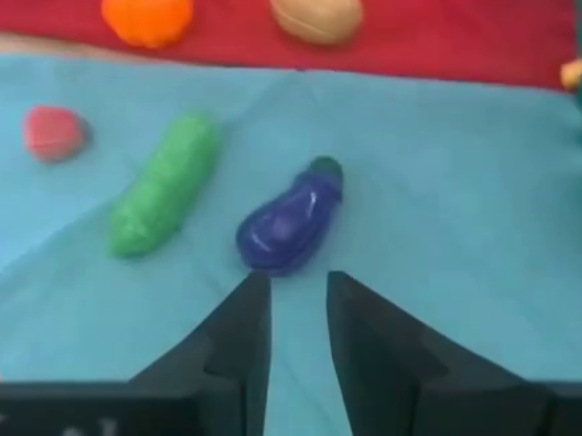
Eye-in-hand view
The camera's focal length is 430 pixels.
(1) If you were moving the green cucumber instead, would you move it left or right, as the camera sees it, to put it dead centre? Return JSON.
Solution: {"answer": "right"}
(2) In a list sorted by increasing x-coordinate, would an object exactly at the image centre come before or after the green cucumber? Return JSON.
Solution: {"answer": "after"}
